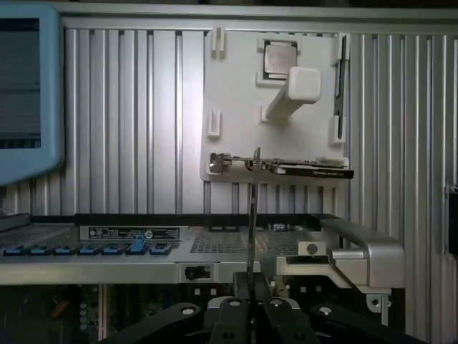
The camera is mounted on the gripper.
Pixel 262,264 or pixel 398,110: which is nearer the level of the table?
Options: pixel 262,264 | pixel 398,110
pixel 398,110

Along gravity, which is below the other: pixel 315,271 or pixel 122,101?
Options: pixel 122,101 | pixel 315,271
pixel 122,101

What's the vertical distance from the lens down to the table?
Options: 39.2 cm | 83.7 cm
39.2 cm

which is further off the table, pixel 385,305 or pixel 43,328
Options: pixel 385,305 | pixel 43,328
pixel 385,305

